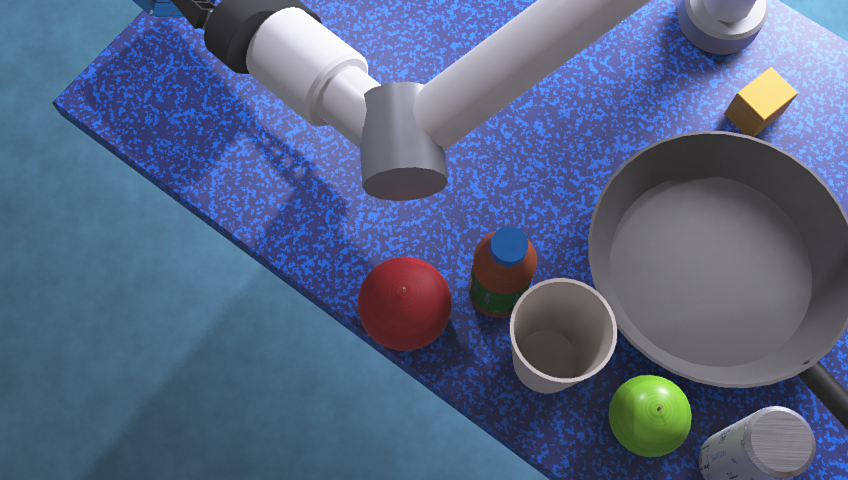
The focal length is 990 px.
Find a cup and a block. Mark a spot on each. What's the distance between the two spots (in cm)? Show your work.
Cup: at (561, 334), depth ≈ 88.9 cm
Block: at (760, 103), depth ≈ 92.5 cm
Gap across the image ≈ 28.6 cm
Depth gap = 92.5 - 88.9 = 3.6 cm
Distance = √(gap across the image² + depth gap²) = √(28.6² + 3.6²) = 28.8 cm
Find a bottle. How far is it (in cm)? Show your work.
Location: (501, 271)
Opposite edges: (472, 265), (532, 278)
Size in pixels = √((532 - 472)² + (278 - 265)²) = 61 px
Actual size ≈ 5.1 cm
Distance = focal length × actual size / size in pixels = 990 × 5.1 / 61 = 82.8 cm
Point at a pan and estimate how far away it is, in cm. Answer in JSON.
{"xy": [725, 262], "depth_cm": 91.4}
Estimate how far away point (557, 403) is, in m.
0.873
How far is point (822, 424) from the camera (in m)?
0.868
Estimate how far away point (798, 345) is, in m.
0.873
